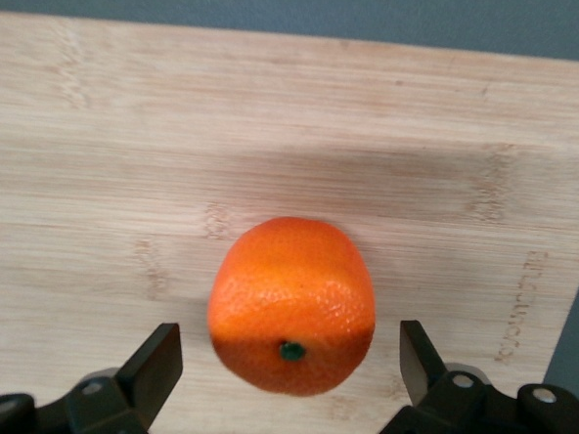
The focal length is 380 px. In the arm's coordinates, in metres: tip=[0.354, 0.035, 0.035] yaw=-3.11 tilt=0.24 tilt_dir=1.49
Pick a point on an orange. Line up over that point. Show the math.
Orange: pixel (291, 305)
Where the gripper would land: (292, 346)
Gap right in the image ≈ 0.003 m
Gap up in the image ≈ 0.037 m
Image right, in the arm's axes = (cos(yaw), sin(yaw)) = (cos(-3.11), sin(-3.11)) = (-1.000, -0.032)
Image up, in the arm's axes = (-sin(yaw), cos(yaw)) = (0.032, -1.000)
Move = gap right × image right + gap up × image up = 0.003 × (-1.000, -0.032) + 0.037 × (0.032, -1.000) = (-0.002, -0.037) m
Target = tip + move = (0.354, 0.035) + (-0.002, -0.037) = (0.352, -0.002) m
Length of the move = √((-0.002)² + (-0.037)²) = 0.037 m
Lined up to begin with (within 0.02 m)? 0.037 ≥ 0.02, so no
